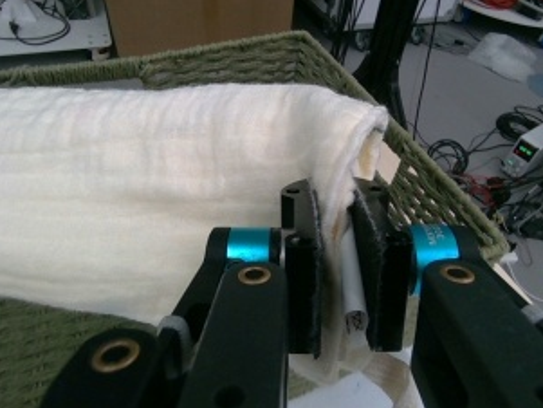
which is nearer, the spot at (428,73) or the basket @ (269,55)
Answer:
The basket @ (269,55)
Who's closer to the camera, the spot at (352,313) or the spot at (533,96)?
Answer:
The spot at (352,313)
Compute the depth of the spot at (478,166) in camera coordinates.
Answer:
147 centimetres
How far is the spot at (177,145) from where the picture was taken?
Answer:
13 centimetres
Can you tell me whether the spot at (143,44) or the spot at (489,2) is closer to the camera?
Answer:
The spot at (143,44)
The basket @ (269,55) to the spot at (489,2), how far?
Answer:
248 centimetres
What is the direct line distance between the spot at (478,166) and the spot at (143,44)?
Answer:
140 centimetres
